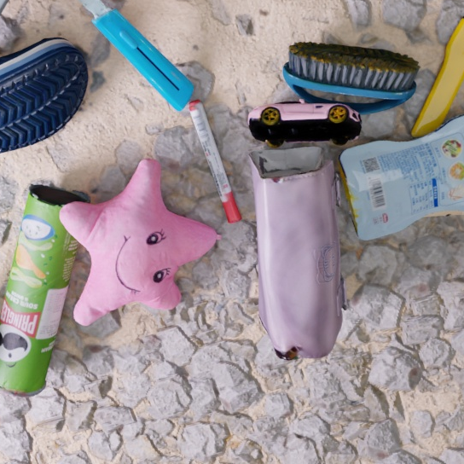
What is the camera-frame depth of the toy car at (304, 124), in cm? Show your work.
Edges: (248, 126), (361, 121)
Real size across the line of sight ≈ 12.2 cm
Apparent size = sqrt((361 - 248)^2 + (126 - 121)^2) = 113 px
Focal length ≈ 780 px
Depth = focal length * real size / apparent size = 780 * 12.2 / 113 = 84.2 cm
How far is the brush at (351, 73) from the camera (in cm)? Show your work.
Edges: (283, 72), (416, 86)
Real size across the line of sight ≈ 14.4 cm
Apparent size = sqrt((416 - 283)^2 + (86 - 72)^2) = 134 px
Depth = focal length * real size / apparent size = 780 * 14.4 / 134 = 83.8 cm
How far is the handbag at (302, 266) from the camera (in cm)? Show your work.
Edges: (292, 148), (304, 358)
Real size across the line of sight ≈ 22.3 cm
Apparent size = sqrt((304 - 292)^2 + (358 - 148)^2) = 210 px
Depth = focal length * real size / apparent size = 780 * 22.3 / 210 = 82.8 cm
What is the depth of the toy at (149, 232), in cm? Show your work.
Edges: (74, 319), (219, 235)
Real size across the line of sight ≈ 18.5 cm
Apparent size = sqrt((219 - 74)^2 + (319 - 235)^2) = 168 px
Depth = focal length * real size / apparent size = 780 * 18.5 / 168 = 85.9 cm
